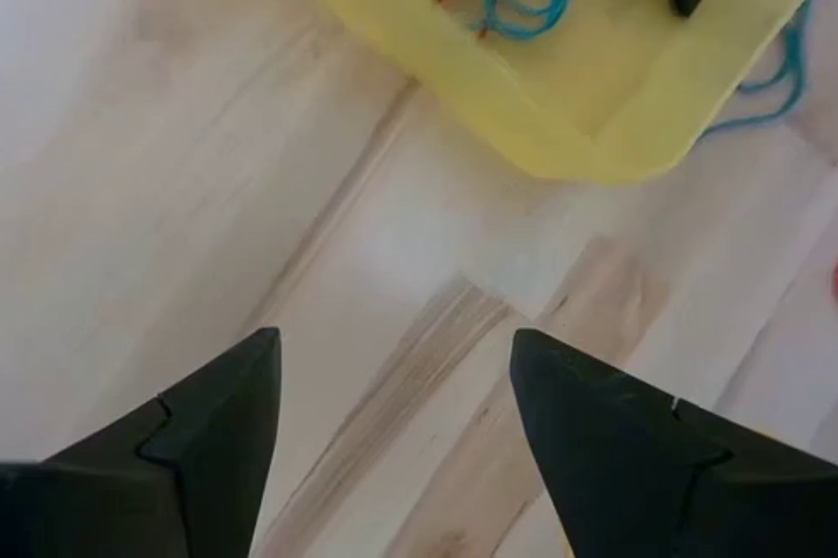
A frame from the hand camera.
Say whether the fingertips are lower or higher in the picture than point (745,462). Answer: higher
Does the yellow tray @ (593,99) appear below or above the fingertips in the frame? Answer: above
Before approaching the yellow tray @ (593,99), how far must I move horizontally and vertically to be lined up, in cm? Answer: right: 9.5 cm, up: 3.8 cm
